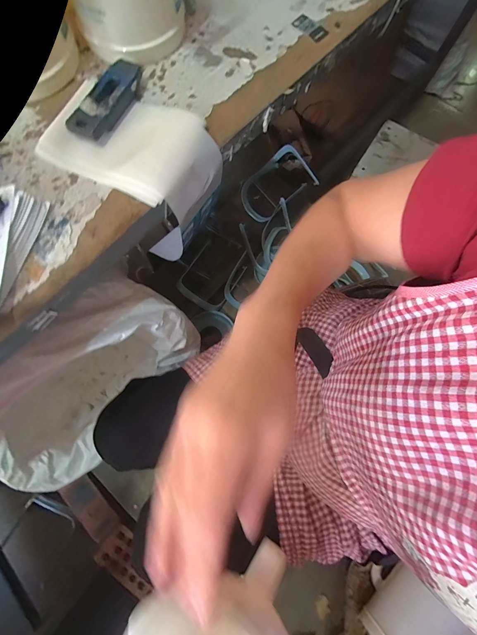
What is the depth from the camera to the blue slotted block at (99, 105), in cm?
38.9
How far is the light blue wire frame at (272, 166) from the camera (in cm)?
98.2
